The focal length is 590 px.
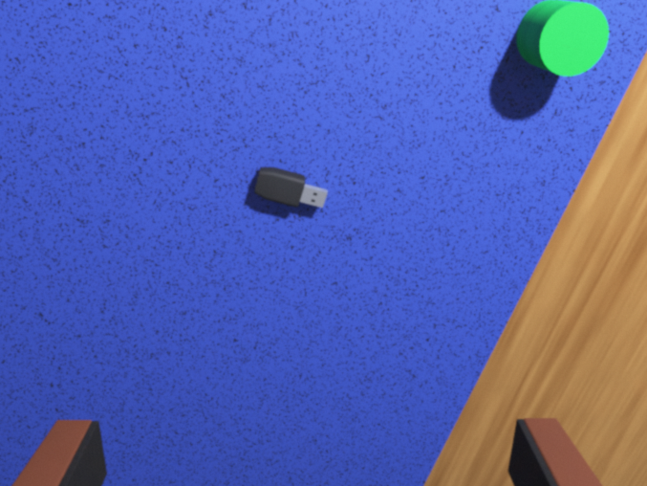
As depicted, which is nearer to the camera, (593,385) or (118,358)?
(118,358)

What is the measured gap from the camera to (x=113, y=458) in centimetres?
35.6

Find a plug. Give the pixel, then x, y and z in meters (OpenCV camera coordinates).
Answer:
(288, 187), at (-0.017, -0.026, 0.280)

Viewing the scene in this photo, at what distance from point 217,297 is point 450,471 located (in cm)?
19.5

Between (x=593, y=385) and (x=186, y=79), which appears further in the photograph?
(x=593, y=385)

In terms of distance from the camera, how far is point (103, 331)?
0.318 meters

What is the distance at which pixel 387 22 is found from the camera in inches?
10.30

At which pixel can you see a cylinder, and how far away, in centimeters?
[563, 36], 24.4 centimeters

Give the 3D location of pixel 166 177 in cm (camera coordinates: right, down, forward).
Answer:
(-7.6, -3.2, 28.4)

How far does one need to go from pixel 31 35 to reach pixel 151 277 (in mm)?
125

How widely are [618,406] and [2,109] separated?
381mm

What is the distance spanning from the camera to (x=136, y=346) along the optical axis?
0.323 m

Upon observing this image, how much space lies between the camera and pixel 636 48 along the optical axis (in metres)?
0.274

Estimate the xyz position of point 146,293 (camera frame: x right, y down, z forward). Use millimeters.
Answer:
(-93, 26, 310)

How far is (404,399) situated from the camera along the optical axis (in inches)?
13.87

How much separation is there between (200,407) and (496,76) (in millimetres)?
241

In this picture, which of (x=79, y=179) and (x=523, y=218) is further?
(x=523, y=218)

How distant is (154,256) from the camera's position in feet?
0.989

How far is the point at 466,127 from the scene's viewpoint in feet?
0.933
